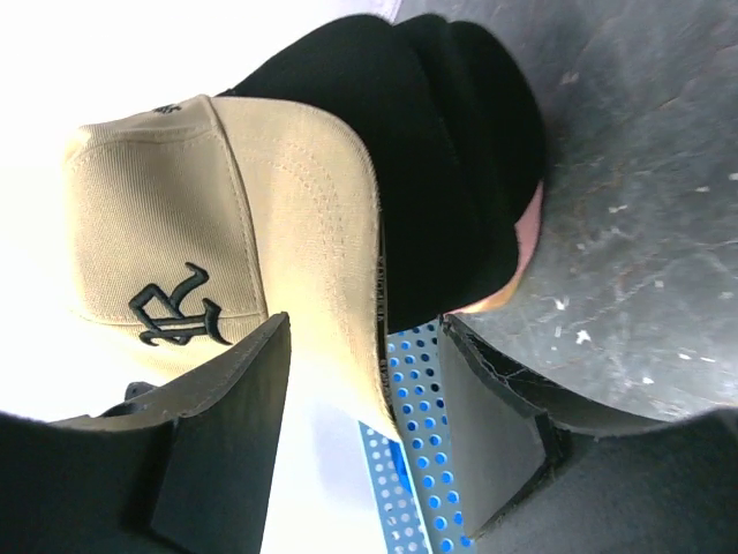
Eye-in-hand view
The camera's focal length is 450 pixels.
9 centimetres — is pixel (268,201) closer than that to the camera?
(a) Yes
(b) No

b

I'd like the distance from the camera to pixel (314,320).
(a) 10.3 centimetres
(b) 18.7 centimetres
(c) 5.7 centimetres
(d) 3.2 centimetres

b

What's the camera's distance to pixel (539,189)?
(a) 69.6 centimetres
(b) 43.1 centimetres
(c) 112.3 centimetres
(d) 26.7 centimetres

d

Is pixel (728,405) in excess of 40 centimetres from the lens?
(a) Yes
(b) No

b

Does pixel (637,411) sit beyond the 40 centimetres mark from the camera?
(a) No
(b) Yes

a

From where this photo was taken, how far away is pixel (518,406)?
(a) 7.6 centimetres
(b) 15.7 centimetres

a

